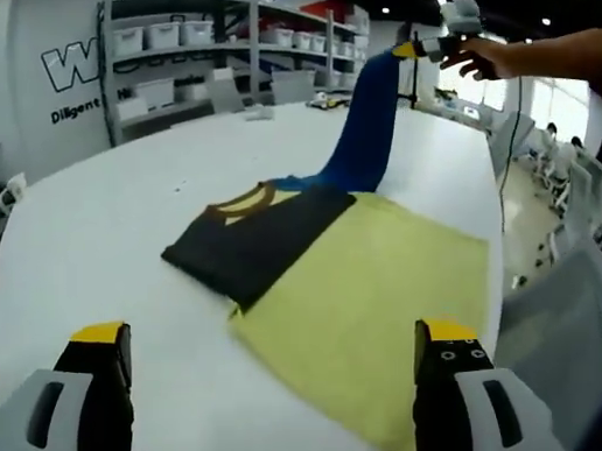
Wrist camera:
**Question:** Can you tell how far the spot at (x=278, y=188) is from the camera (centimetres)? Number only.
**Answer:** 46.5

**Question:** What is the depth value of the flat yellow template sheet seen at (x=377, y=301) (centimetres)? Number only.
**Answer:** 26.6

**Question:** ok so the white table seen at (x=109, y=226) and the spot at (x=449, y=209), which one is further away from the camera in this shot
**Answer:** spot at (x=449, y=209)

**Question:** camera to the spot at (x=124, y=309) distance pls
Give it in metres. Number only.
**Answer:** 0.224

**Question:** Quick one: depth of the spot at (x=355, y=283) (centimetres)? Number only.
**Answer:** 28.6

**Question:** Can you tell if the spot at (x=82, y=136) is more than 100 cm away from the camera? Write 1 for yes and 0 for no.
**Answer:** 1

